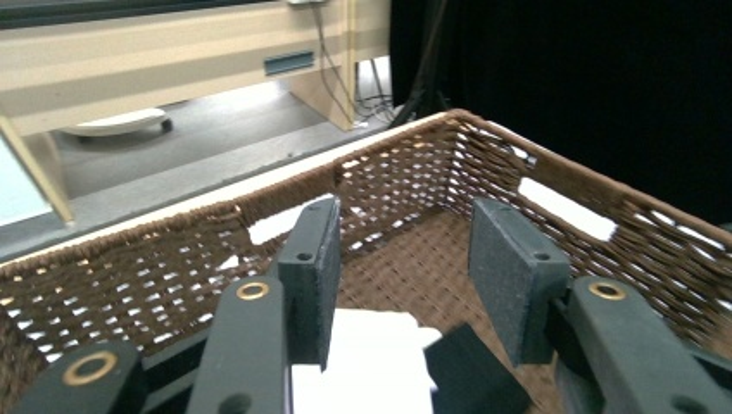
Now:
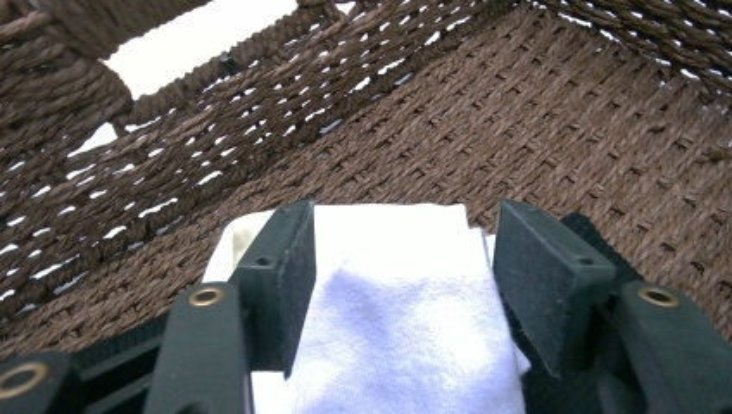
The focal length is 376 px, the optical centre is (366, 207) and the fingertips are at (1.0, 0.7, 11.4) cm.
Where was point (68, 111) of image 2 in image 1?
[224, 249]
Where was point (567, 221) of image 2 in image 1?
[461, 327]
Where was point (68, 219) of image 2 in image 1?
[199, 305]
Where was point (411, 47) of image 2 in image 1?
[386, 228]
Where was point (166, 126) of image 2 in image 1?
[261, 260]
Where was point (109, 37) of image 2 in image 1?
[255, 219]
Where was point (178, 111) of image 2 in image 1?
[268, 253]
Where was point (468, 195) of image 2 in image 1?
[414, 312]
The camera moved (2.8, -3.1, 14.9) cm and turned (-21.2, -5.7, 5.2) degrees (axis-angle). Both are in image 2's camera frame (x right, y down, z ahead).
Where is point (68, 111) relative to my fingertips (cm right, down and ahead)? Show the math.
In image 1: (224, 249)
Lens distortion: small
Corrected for the turn = (224, 249) rotated by (21.2, 5.7, -5.2) degrees = (261, 120)
Shift in x = 261 − 68 = 193 px
Pixels from centre = 261 − 366 = -105 px
Depth = (focal length × move right − pixels from centre × move ahead) / shift = (376 × 2.8 − (-105) × 14.9) / 193 = (1052.8 − (-1564.5)) / 193 = 2617.3 / 193 = 13.6 cm
Right of the camera = (x − centre x) × depth / focal length = (68 − 366) × 13.6 / 376 = -10.8 cm
Down from the camera = (y − centre y) × depth / focal length = (111 − 207) × 13.6 / 376 = -3.5 cm
Offset = (right, down, depth) − fingertips = (-10.8, -3.5, 13.6) − (1.0, 0.7, 11.4) = (-11.8, -4.2, 2.2) cm
Would the fingertips close on that exact spot? no
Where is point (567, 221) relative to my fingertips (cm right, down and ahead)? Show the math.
In image 1: (461, 327)
Lens distortion: small
Corrected for the turn = (461, 327) rotated by (21.2, 5.7, -5.2) degrees = (501, 175)
Shift in x = 501 − 567 = -66 px
Pixels from centre = 501 − 366 = 135 px
Depth = (focal length × move right − pixels from centre × move ahead) / shift = (376 × 2.8 − 135 × 14.9) / (-66) = (1052.8 − 2011.5) / (-66) = -958.7 / (-66) = 14.5 cm
Right of the camera = (x − centre x) × depth / focal length = (567 − 366) × 14.5 / 376 = 7.8 cm
Down from the camera = (y − centre y) × depth / focal length = (221 − 207) × 14.5 / 376 = 0.5 cm
Offset = (right, down, depth) − fingertips = (7.8, 0.5, 14.5) − (1.0, 0.7, 11.4) = (6.8, -0.2, 3.1) cm
Would the fingertips close on that exact spot? no
